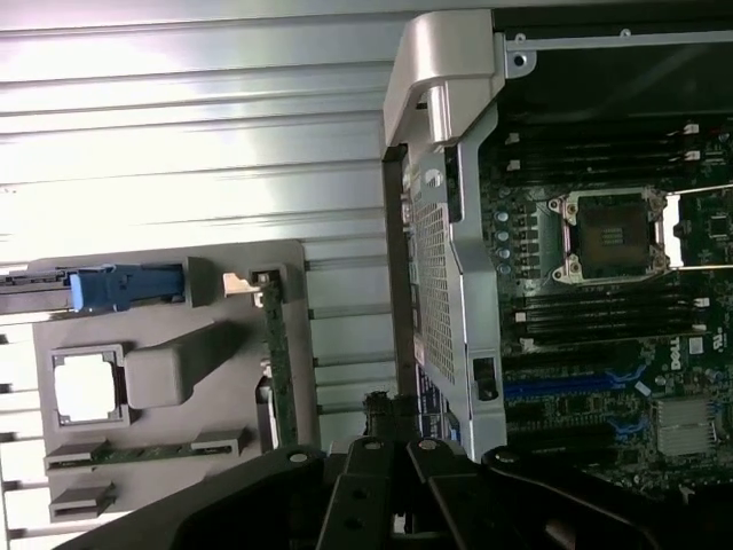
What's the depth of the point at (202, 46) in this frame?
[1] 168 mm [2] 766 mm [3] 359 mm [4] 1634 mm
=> 3
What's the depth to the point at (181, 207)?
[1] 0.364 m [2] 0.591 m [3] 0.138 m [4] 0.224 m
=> 1
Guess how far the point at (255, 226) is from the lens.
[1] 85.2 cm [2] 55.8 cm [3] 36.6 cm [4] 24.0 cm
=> 3
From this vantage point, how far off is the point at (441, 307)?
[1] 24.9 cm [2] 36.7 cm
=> 1
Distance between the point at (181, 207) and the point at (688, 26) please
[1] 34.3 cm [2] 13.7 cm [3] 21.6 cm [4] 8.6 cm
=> 1
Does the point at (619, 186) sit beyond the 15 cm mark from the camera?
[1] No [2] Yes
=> 2
